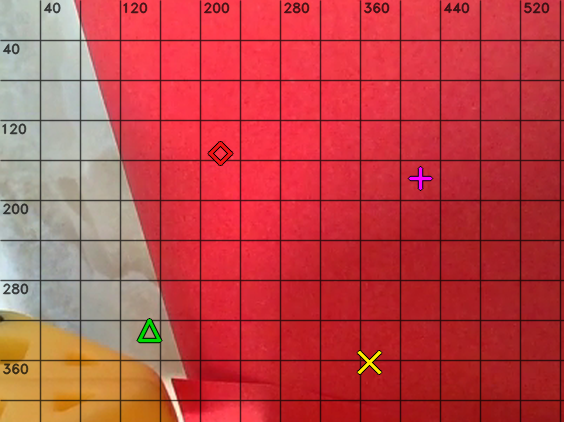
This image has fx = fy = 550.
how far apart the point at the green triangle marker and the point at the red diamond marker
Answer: 4.5 cm.
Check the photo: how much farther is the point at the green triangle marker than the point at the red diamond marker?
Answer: 2.8 cm.
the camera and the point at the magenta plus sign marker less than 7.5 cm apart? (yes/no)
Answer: Yes.
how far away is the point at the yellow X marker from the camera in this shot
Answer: 6.6 cm.
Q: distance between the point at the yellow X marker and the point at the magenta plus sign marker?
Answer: 2.4 cm.
